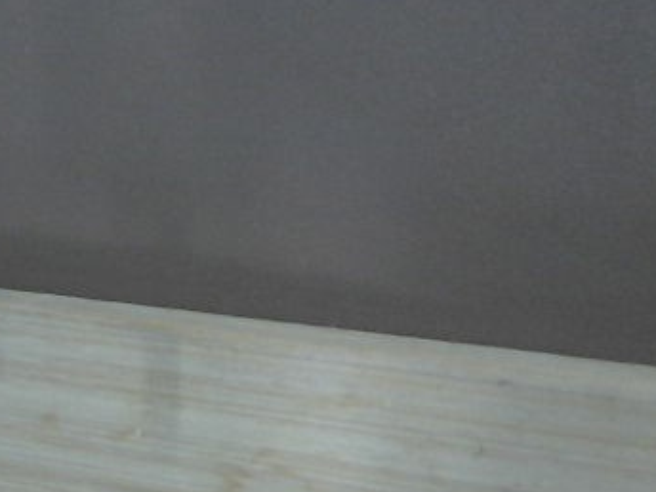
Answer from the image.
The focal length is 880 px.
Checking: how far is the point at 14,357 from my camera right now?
0.202m.
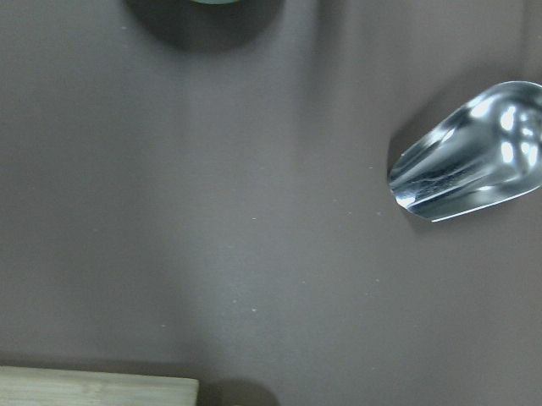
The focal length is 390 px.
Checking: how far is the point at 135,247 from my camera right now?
0.332m.
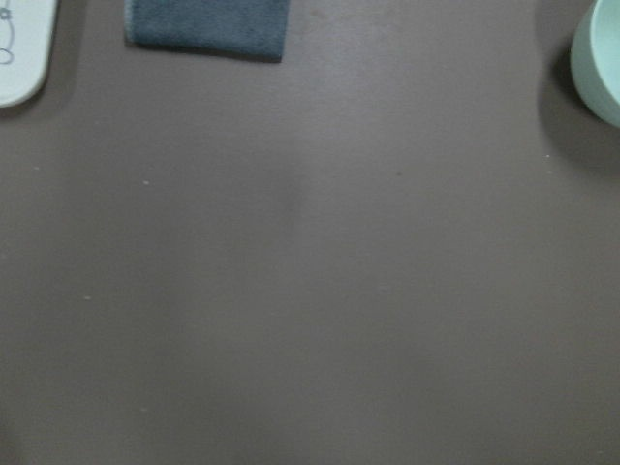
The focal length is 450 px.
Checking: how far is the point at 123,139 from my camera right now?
0.342m.
